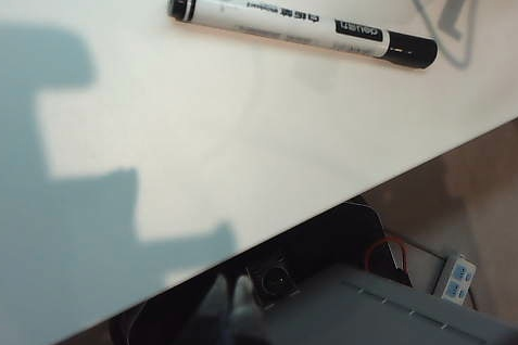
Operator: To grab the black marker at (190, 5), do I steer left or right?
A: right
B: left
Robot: B: left
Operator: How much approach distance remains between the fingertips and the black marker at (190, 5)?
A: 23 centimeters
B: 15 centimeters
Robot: B: 15 centimeters
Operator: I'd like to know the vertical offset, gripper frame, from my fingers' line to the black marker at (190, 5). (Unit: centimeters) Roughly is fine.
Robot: 1 centimeter up
